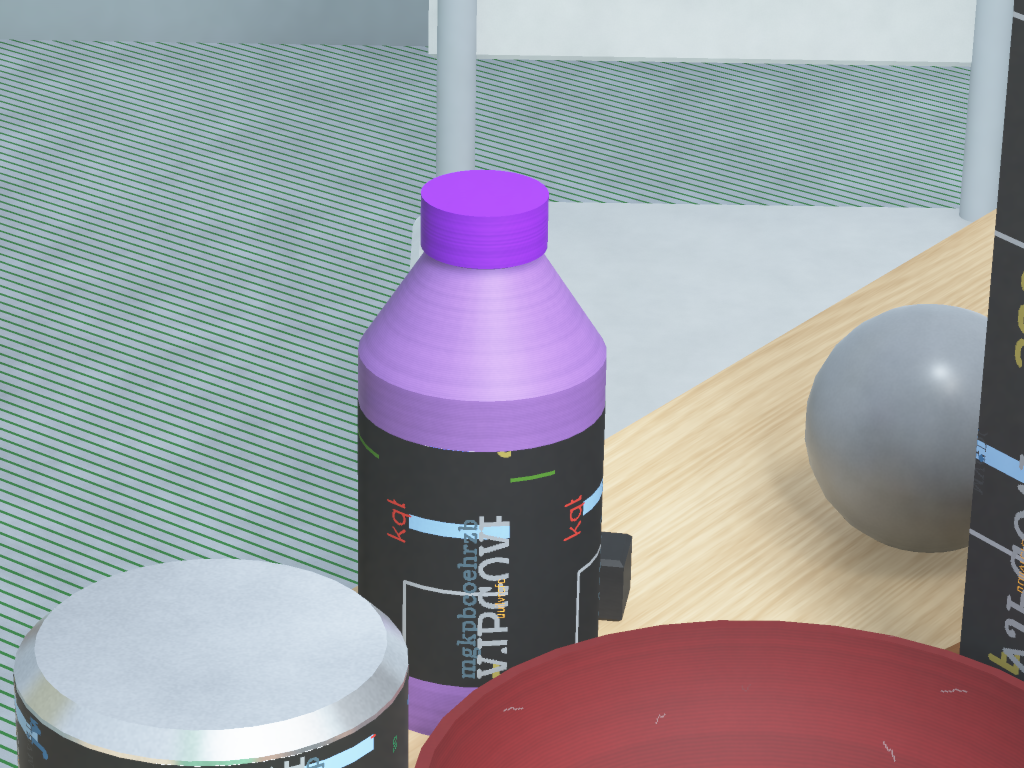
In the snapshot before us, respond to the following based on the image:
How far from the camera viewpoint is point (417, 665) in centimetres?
80.6

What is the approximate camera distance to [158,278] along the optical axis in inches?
136.66

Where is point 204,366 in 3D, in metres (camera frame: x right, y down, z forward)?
(-0.301, -0.017, 3.274)

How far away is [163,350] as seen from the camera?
3.306 metres

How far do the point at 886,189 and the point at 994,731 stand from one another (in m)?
3.013

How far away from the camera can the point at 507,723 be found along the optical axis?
751mm

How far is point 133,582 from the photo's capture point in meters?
0.649

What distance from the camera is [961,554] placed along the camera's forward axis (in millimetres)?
904

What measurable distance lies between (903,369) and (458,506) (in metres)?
0.147

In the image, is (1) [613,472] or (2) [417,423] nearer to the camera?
(2) [417,423]

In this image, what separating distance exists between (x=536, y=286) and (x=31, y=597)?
2109 millimetres

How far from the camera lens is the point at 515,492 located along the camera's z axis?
2.571 ft

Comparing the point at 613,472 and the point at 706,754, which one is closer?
the point at 706,754

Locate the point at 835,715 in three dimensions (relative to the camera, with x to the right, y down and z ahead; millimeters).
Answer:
(75, 77, 774)

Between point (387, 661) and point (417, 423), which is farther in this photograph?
point (417, 423)

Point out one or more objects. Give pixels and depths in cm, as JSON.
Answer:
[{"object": "ball", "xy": [901, 425], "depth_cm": 86.7}]

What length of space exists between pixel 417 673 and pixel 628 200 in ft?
9.527

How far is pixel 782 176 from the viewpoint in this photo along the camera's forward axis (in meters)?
3.769
